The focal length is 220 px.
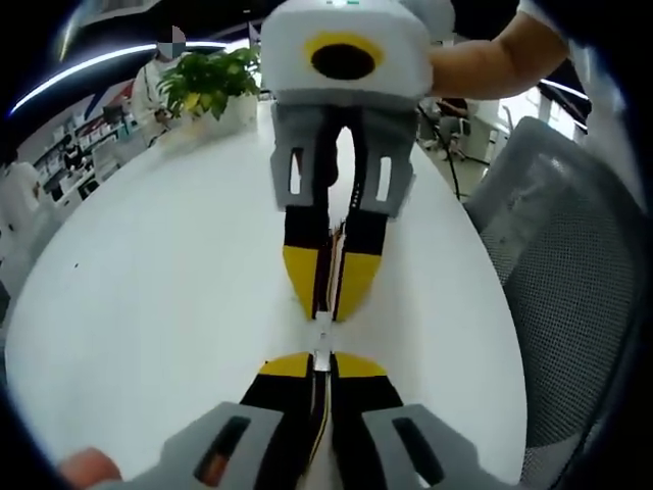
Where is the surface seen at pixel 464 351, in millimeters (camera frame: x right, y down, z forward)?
(100, 70, 119)

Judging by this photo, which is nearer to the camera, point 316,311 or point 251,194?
point 316,311

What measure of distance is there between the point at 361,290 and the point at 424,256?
0.097 m

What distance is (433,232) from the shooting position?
0.209 meters

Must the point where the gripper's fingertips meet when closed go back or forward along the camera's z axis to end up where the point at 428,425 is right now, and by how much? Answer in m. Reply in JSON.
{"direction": "back", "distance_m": 0.080}

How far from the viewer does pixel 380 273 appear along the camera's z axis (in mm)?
173

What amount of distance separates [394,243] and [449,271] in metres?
0.059

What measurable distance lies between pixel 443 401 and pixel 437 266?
0.381 ft

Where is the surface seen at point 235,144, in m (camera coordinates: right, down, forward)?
(-0.228, -0.275, 0.461)

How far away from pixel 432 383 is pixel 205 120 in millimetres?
726

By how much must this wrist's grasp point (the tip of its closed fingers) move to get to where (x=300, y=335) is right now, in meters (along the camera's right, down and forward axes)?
(-0.014, 0.004, 0.012)

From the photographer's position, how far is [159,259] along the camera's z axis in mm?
188

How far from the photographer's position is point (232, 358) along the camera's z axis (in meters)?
0.123

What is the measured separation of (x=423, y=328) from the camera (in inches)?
5.36

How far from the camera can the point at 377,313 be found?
0.482 feet

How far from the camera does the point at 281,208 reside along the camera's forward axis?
0.381ft

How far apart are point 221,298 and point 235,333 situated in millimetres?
34

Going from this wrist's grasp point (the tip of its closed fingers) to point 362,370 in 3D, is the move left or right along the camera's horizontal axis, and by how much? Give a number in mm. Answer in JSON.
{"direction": "right", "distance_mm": 19}

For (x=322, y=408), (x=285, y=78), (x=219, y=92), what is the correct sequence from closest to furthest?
1. (x=285, y=78)
2. (x=322, y=408)
3. (x=219, y=92)

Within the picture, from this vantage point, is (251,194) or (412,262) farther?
(251,194)

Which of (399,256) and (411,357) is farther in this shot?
(399,256)

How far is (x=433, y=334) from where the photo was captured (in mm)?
132

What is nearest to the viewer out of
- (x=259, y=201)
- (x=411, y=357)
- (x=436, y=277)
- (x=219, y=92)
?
(x=411, y=357)

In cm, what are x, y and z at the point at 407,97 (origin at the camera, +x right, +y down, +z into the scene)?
(3.8, -7.1, 7.4)

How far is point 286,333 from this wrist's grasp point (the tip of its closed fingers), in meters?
0.028

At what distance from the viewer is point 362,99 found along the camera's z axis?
0.280ft

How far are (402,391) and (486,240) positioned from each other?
23.2cm
